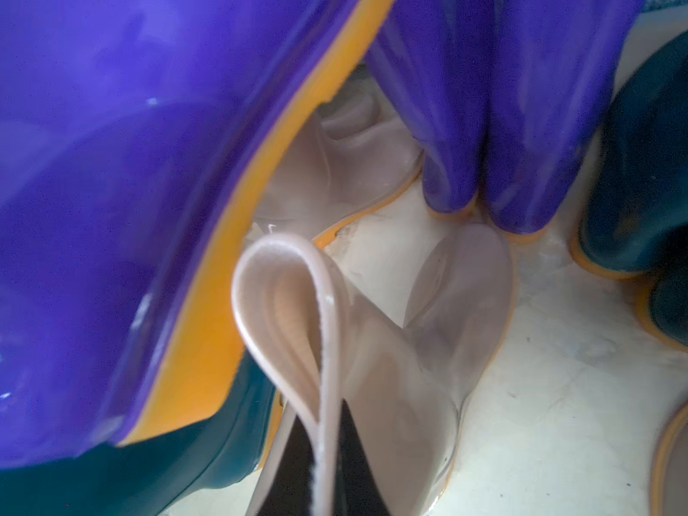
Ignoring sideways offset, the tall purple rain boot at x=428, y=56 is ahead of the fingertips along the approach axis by 120 mm.
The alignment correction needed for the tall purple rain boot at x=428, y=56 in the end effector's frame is 55 mm to the right and 107 mm up.
